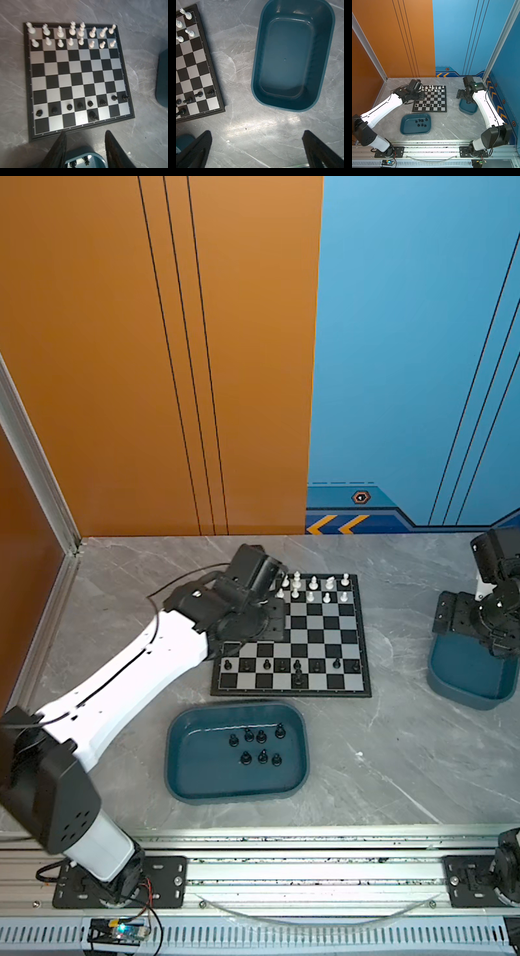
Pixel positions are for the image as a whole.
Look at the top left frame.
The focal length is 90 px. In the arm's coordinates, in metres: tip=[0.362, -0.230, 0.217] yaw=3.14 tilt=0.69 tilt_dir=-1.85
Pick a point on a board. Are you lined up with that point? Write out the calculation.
Board: pixel (77, 69)
Going straight down, the gripper lands at: (71, 114)
Error right in the image ≈ 0.016 m
Error up in the image ≈ 0.126 m
Image right, in the arm's axes = (cos(yaw), sin(yaw)) = (cos(3.14), sin(3.14)) = (-1.000, 0.002)
Image up, in the arm's axes = (-sin(yaw), cos(yaw)) = (-0.002, -1.000)
Move = error right × image right + error up × image up = 0.016 × (-1.000, 0.002) + 0.126 × (-0.002, -1.000) = (-0.016, -0.126) m
Goal = tip + move = (0.362, -0.230) + (-0.016, -0.126) = (0.346, -0.356) m
Length of the move = √((-0.016)² + (-0.126)²) = 0.127 m
Lined up (within 0.02 m)? 0.127 ≥ 0.02, so no
